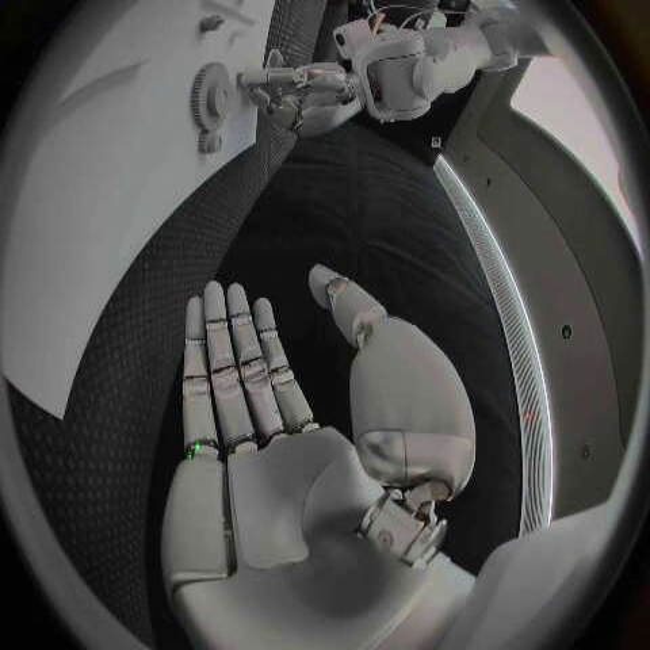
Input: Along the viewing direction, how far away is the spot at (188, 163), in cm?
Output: 13.2 centimetres
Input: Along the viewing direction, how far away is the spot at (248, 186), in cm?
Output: 32.3 centimetres
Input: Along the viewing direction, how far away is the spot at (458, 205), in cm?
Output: 181.1 centimetres
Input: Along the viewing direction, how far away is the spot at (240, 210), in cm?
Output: 32.2 centimetres
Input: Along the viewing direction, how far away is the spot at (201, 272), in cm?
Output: 23.6 centimetres
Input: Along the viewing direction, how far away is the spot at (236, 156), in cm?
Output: 22.8 centimetres
